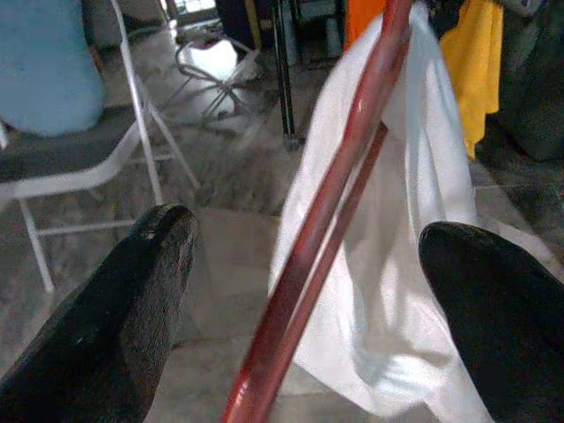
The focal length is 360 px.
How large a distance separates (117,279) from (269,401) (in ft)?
0.276

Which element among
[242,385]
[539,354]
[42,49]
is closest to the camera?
[539,354]

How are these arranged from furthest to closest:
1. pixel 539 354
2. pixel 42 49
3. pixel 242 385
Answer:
pixel 42 49 > pixel 242 385 > pixel 539 354

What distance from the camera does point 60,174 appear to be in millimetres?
802

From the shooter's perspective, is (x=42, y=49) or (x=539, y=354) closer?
(x=539, y=354)

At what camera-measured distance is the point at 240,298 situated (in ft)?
3.077

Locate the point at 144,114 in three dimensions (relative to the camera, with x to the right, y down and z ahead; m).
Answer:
(-0.371, -0.260, 0.939)

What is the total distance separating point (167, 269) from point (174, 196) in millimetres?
1251

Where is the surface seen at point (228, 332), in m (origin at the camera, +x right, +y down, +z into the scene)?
(-0.138, 0.296, 0.880)

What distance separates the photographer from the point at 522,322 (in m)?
0.065

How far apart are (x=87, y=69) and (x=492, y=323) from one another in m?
1.026

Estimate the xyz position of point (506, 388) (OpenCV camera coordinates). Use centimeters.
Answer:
(4.3, 3.4, 6.9)

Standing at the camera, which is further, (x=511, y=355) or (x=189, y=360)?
(x=189, y=360)

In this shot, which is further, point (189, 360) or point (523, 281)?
point (189, 360)

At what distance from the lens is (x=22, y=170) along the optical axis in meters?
0.836

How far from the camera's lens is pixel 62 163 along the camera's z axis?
2.725 ft

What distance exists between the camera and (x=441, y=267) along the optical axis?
9.1cm

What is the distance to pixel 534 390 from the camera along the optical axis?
6.3 centimetres

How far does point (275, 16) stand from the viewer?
114.7 cm

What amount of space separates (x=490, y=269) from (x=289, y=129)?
130.4 cm

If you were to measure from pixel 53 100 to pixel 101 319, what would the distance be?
103.0 centimetres

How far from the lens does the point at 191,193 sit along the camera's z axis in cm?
126.6

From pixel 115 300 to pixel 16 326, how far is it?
1.194 m
